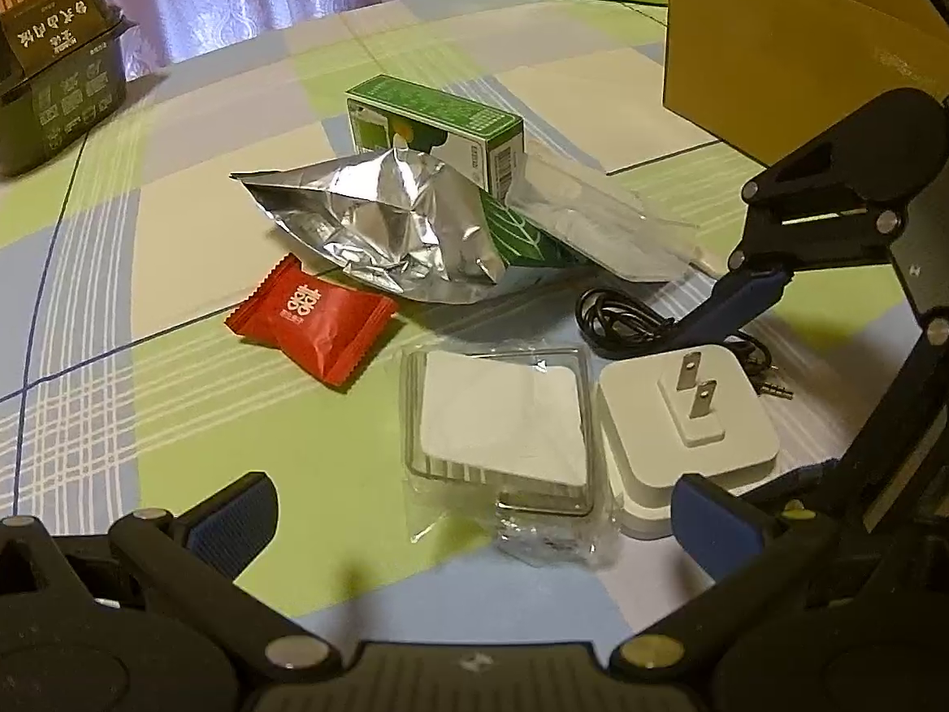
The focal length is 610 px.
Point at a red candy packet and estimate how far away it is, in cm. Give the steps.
Location: (324, 323)
Edge pixels: (288, 355), (329, 282)
Span in pixels = √((329 − 288)² + (355 − 282)²) = 84 px
Actual span ≈ 3.7 cm
Distance = focal length × actual span / span in pixels = 610 × 3.7 / 84 = 26.9 cm
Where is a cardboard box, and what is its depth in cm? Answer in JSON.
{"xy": [784, 34], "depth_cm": 28.6}
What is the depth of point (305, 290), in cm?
26.4
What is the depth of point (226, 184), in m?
0.375
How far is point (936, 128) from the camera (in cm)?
13.2
